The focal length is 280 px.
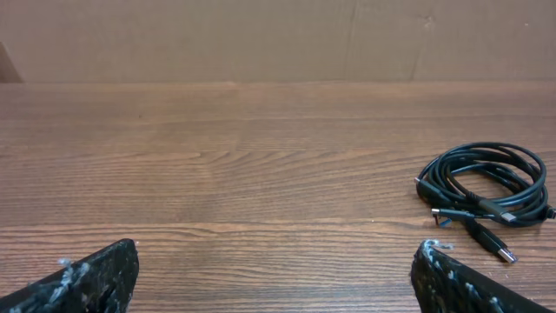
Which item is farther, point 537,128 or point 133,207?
point 537,128

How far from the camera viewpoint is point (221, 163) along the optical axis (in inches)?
14.27

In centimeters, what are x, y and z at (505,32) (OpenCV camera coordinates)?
(44.6, -24.7, 55.1)

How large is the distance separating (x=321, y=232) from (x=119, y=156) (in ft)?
0.93

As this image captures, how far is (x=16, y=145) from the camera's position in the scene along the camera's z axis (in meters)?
0.39

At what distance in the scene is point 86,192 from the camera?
317 mm

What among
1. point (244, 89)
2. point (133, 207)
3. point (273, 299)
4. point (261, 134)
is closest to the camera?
point (273, 299)

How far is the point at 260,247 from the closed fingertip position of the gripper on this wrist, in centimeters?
17.4

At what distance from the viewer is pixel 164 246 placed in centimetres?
26.1

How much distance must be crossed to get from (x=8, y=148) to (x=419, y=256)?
518mm

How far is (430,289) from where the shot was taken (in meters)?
0.09

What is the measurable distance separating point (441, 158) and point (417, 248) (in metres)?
0.13

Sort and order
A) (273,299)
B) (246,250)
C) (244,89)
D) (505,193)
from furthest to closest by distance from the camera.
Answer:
(244,89)
(505,193)
(246,250)
(273,299)

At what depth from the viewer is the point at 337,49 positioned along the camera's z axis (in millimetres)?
560

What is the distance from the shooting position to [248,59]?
56.5cm

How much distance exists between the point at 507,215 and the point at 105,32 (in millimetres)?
666

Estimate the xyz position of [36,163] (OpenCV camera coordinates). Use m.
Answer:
(-0.315, 0.007, 0.361)

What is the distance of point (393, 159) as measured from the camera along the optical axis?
0.37 metres

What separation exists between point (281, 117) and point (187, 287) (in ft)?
0.98

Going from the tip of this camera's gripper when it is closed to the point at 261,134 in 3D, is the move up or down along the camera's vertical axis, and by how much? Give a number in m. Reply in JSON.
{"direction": "up", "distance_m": 0.068}

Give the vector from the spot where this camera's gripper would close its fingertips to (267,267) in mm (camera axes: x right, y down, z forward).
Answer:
(-10, 62, 150)

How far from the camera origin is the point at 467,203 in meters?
0.27

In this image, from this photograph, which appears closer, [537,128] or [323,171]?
[323,171]

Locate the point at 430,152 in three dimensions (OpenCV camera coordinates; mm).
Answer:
(207, -7, 385)

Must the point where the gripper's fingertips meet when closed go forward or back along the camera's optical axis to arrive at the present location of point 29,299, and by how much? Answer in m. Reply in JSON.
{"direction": "back", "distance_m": 0.038}

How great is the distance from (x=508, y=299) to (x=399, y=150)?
1.150ft

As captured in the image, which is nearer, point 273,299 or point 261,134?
point 273,299
